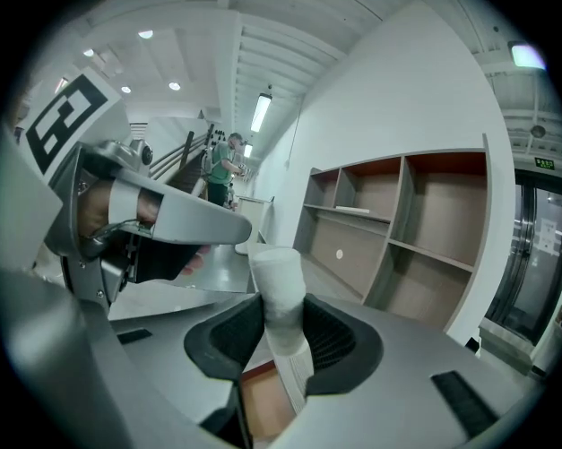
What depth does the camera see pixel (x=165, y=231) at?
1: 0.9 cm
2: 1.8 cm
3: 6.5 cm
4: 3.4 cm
3
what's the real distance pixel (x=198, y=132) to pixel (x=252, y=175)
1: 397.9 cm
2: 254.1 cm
2
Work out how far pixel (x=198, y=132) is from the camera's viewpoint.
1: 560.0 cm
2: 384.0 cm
2
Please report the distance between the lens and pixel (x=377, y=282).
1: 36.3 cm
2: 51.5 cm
1
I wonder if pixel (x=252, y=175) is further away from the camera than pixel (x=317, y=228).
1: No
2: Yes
2
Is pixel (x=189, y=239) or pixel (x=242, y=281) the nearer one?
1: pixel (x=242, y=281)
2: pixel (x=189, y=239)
2
